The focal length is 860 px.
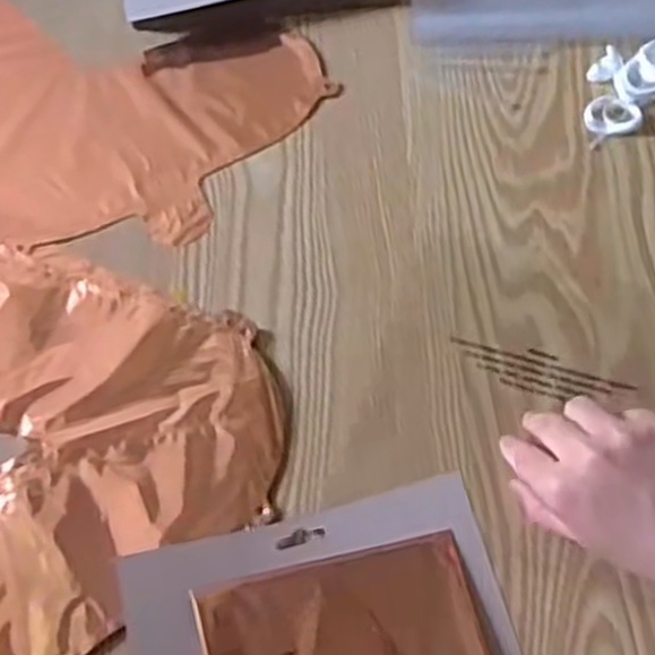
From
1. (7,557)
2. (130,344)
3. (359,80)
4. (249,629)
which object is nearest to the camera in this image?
(249,629)

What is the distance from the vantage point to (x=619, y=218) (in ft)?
1.811

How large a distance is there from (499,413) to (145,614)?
0.224 meters

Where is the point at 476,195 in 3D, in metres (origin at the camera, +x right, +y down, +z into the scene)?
(0.100, -0.088, 0.573)

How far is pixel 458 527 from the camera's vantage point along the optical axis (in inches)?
18.70

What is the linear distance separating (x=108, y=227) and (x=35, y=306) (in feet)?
0.228

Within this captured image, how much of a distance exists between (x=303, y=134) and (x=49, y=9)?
226 mm

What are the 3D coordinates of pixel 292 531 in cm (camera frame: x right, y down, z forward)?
(-1.9, 11.5, 48.5)

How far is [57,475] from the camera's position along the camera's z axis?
0.516 m

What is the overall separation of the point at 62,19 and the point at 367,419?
0.390 meters

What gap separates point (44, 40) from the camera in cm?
67.5

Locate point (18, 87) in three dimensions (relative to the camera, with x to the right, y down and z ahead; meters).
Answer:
(-0.219, -0.171, 0.662)

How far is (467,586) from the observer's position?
1.504ft

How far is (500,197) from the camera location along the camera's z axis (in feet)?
1.867

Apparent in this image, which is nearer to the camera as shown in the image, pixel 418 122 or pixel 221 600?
pixel 221 600

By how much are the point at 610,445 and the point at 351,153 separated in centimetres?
28.2

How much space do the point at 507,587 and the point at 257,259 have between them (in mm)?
260

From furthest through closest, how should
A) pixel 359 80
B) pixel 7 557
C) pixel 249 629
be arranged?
pixel 359 80 → pixel 7 557 → pixel 249 629

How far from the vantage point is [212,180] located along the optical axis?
0.603 metres

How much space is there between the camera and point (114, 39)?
66.2cm

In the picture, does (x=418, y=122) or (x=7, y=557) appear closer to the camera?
(x=7, y=557)

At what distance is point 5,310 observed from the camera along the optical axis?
57.2 centimetres

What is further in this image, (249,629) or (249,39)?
(249,39)
